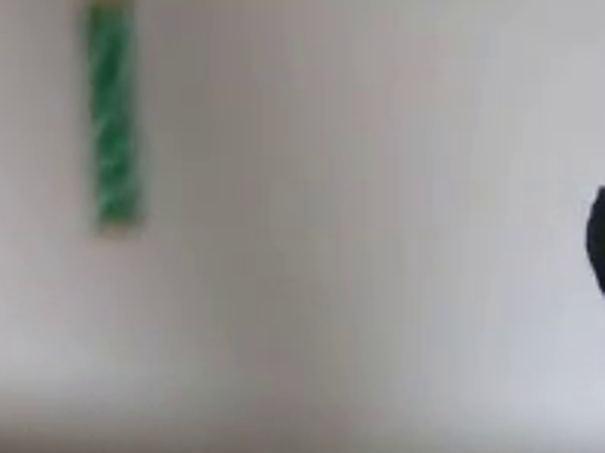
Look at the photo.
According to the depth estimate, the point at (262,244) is 32.3 centimetres from the camera.
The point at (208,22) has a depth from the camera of 31.6 centimetres.
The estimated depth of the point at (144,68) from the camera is 31.7 centimetres.
